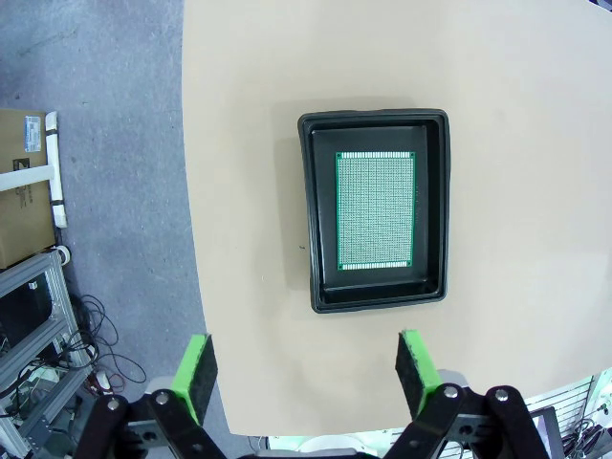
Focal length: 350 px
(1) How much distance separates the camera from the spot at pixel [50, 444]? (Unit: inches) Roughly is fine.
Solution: approx. 41 in
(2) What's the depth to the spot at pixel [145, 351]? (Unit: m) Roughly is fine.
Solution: approx. 1.40 m
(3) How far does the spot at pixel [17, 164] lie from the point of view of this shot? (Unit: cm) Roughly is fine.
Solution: approx. 95 cm
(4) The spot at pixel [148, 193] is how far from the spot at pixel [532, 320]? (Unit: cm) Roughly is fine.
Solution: approx. 125 cm
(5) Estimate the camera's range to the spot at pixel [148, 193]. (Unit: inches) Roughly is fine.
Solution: approx. 48 in
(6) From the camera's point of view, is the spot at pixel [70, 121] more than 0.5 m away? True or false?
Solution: true
